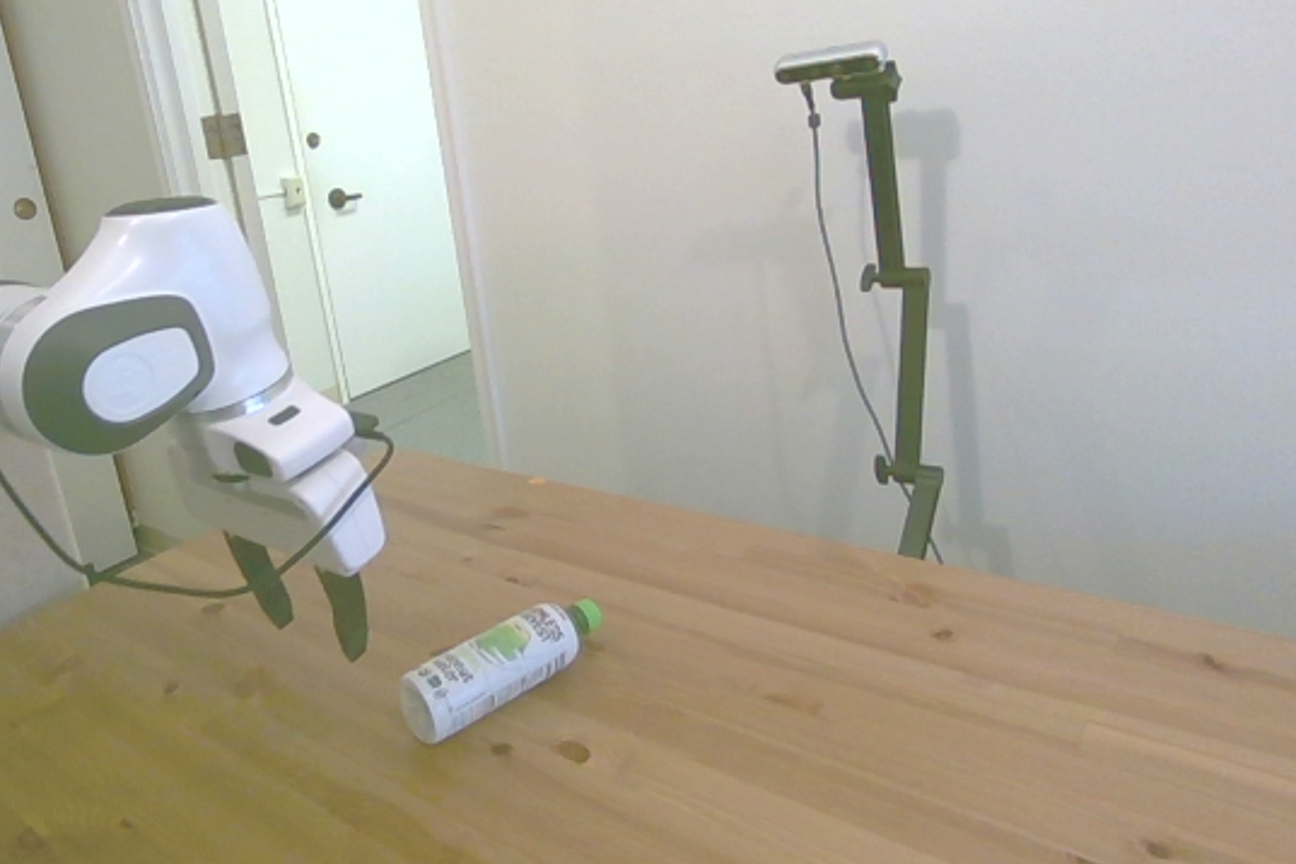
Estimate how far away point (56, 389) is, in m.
0.518
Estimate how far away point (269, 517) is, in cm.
66.4
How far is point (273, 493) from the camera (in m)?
0.649
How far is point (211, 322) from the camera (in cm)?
59.2
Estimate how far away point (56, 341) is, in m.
0.519
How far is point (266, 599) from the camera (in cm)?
74.4
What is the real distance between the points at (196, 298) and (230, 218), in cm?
6.0
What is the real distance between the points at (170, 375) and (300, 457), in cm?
9.4
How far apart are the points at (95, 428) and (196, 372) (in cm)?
6.5
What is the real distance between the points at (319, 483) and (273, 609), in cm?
19.5
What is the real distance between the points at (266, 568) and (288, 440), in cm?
18.5
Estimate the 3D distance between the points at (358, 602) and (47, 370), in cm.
27.9
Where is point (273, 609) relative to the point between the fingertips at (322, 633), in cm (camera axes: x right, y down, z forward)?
-4.1, -1.5, 1.2
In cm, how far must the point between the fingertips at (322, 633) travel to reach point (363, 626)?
5.4
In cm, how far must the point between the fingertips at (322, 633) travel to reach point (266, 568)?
6.6
